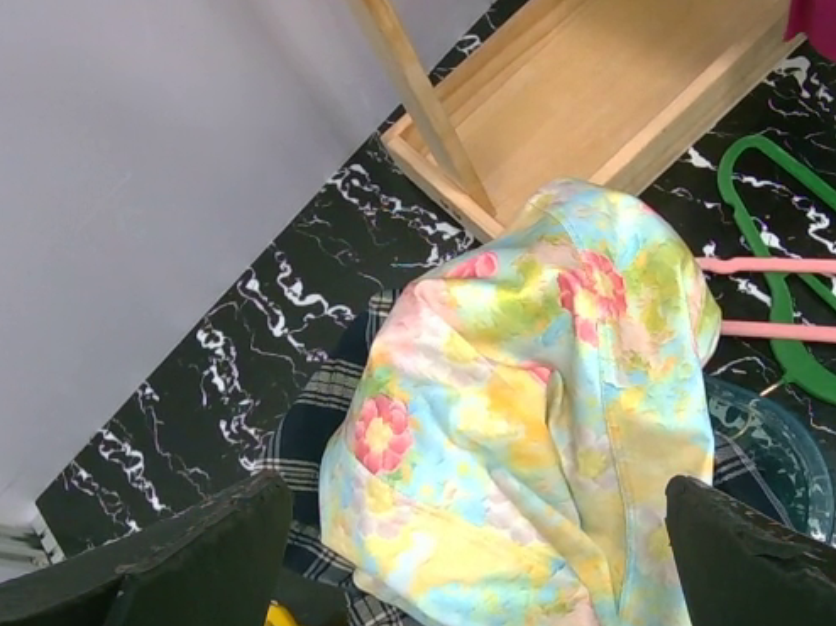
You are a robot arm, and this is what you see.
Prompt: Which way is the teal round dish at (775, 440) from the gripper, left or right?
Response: Right

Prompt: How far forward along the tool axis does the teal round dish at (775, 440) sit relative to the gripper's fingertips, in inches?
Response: 8.0 inches

